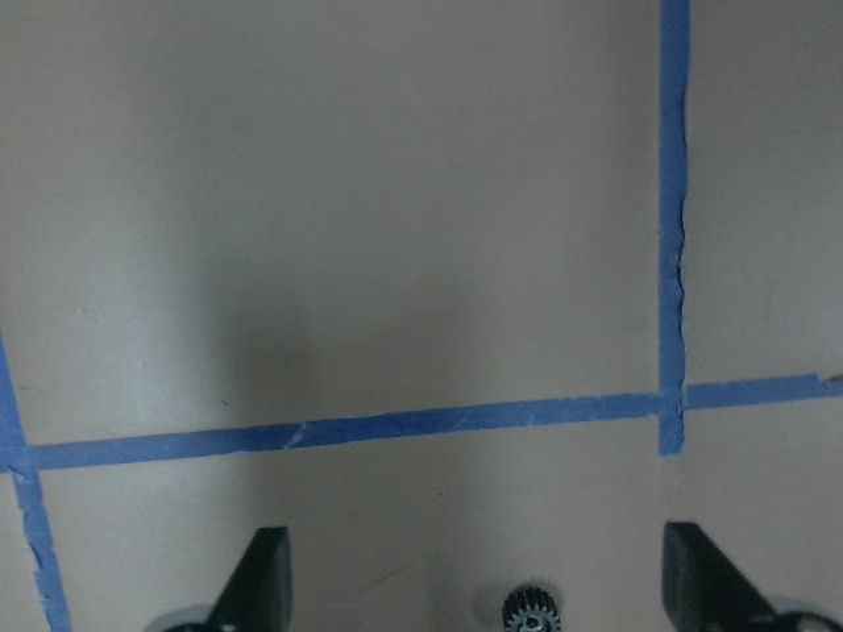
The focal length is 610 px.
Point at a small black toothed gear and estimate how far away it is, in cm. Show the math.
Location: (531, 611)
Opposite edges: (503, 609), (556, 609)
Size in the image = 556 - 503 = 53 px
Physical size: about 2.0 cm
Distance from the camera = focal length * physical size / size in the image = 610 * 2.0 / 53 = 23.0 cm
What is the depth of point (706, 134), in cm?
20.8
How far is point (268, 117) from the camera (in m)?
0.20
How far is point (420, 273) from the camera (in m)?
0.22
